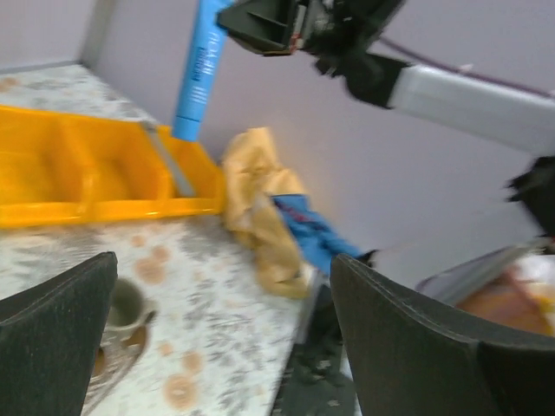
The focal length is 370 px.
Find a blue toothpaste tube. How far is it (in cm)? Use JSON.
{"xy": [207, 35], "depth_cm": 36.3}
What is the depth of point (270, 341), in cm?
55.0
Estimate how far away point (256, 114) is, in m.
0.842
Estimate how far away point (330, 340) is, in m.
0.596
